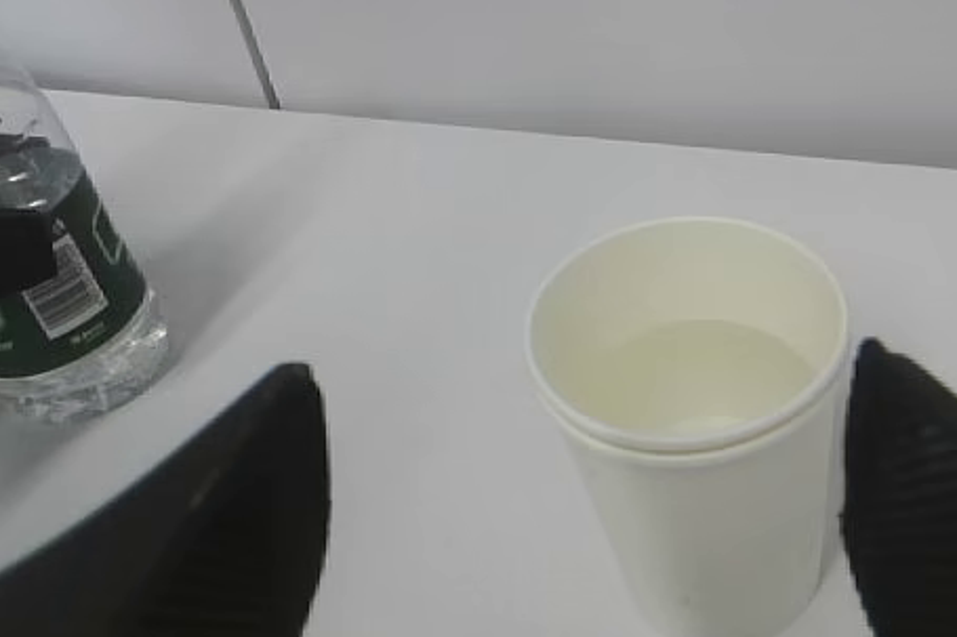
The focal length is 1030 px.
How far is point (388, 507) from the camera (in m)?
0.316
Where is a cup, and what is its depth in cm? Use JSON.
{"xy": [688, 337], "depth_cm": 27.9}
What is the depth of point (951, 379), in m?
0.319
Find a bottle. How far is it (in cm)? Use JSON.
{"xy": [68, 347], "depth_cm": 34.4}
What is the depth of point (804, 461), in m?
0.223
